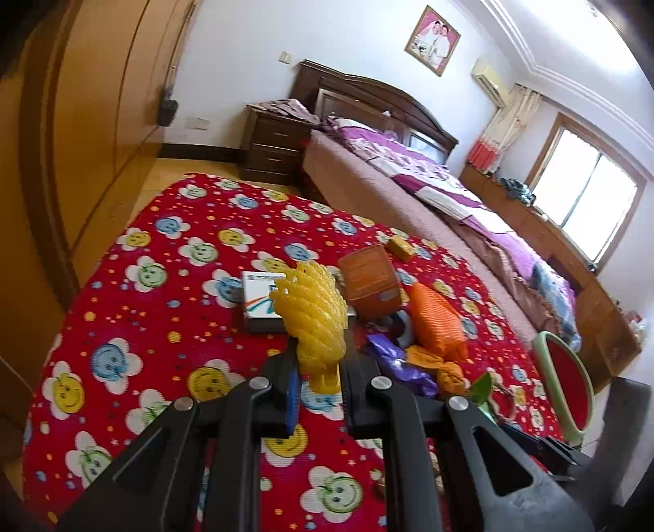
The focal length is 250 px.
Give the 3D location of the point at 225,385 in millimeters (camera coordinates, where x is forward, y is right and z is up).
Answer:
(142, -64, -74)

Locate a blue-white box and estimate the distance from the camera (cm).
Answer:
(259, 300), 18.2 cm

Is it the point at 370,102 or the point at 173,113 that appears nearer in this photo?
the point at 173,113

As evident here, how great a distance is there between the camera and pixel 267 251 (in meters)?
0.261

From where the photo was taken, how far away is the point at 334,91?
1.679m

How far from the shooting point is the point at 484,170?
2732 mm

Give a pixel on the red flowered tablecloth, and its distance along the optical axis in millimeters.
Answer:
[135, 319], 144 millimeters

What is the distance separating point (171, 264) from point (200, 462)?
7.48 inches

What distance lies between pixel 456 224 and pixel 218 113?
69.23 inches

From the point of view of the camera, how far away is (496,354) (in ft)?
0.870

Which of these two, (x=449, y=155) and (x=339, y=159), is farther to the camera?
(x=449, y=155)

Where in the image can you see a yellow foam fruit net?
[312, 315]

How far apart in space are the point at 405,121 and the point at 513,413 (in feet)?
8.525

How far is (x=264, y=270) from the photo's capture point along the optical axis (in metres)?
0.236

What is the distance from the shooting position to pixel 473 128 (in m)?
2.488

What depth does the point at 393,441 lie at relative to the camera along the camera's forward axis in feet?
0.164

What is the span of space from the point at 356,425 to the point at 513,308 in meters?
0.848

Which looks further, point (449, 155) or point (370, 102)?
point (449, 155)

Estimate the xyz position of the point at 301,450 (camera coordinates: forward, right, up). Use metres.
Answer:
(0.126, -0.014, -0.110)

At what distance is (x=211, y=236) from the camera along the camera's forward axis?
0.245m
